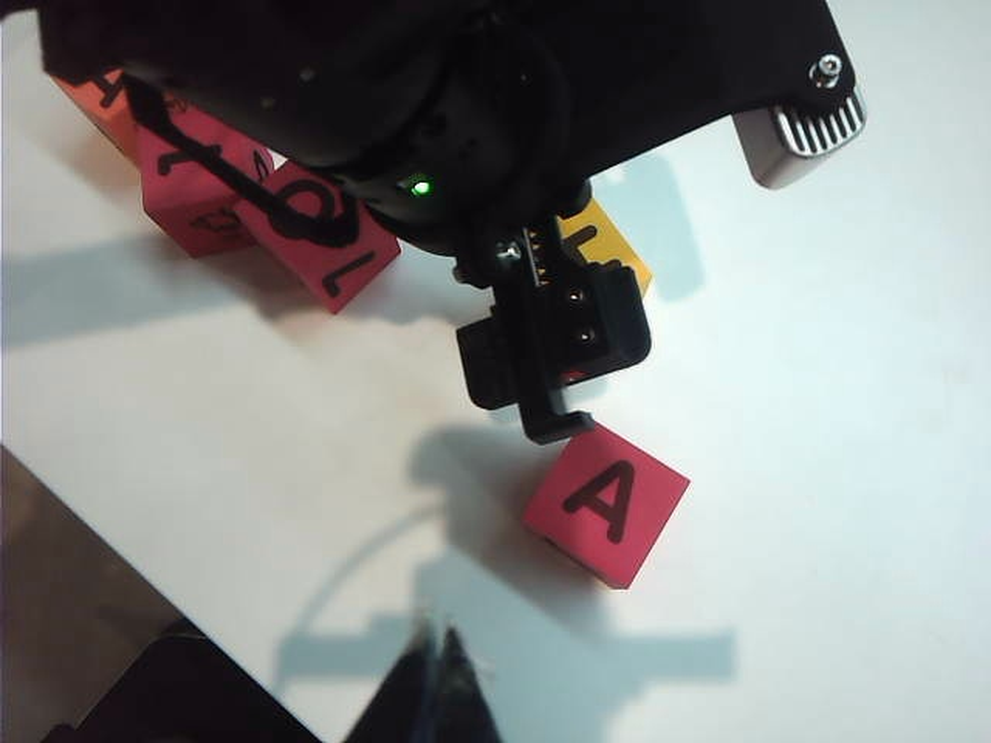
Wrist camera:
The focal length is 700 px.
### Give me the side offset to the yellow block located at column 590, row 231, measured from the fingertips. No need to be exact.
43 mm to the right

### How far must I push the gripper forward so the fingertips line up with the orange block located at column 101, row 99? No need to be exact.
303 mm

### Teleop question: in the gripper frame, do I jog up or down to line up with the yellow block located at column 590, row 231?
down

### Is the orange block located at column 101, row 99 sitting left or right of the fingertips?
left

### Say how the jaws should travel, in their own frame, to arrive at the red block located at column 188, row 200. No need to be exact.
143 mm to the left, 23 mm down, 256 mm forward

